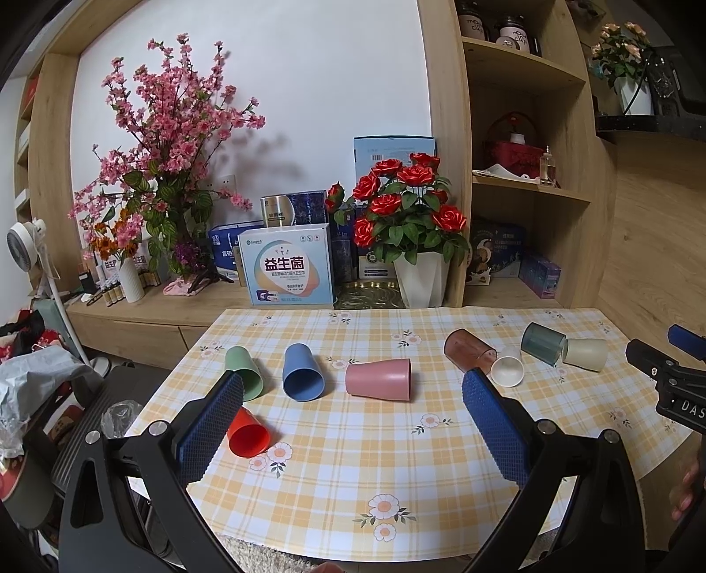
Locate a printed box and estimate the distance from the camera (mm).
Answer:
[291,271], 780 mm

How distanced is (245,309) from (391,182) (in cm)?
57.9

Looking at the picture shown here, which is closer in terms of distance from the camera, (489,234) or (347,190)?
(489,234)

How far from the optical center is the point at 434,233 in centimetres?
58.0

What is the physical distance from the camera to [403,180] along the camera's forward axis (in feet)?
1.72

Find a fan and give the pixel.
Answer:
(24,238)

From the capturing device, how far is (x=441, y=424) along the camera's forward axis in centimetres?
37.4

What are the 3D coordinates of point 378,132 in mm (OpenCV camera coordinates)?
(97, -560, 829)

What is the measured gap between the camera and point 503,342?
21.53 inches

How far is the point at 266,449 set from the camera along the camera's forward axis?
344mm

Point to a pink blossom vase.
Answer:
[133, 278]

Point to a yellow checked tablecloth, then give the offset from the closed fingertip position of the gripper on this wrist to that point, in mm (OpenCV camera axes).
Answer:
[353,463], offset (4, 203, 194)

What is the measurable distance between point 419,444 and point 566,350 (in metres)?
0.38

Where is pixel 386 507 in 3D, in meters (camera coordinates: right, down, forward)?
(0.044, 0.267, 0.257)

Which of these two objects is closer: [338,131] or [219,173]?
[338,131]

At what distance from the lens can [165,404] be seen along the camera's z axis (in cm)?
40.6

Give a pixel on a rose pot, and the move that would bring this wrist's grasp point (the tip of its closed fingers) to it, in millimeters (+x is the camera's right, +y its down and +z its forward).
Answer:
(422, 278), offset (183, -72, 551)

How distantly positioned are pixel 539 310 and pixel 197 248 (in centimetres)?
122.2

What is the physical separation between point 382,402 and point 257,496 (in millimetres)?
254

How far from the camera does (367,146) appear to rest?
787mm

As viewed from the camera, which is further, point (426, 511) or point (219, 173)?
point (219, 173)

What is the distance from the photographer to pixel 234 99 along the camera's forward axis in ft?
2.62
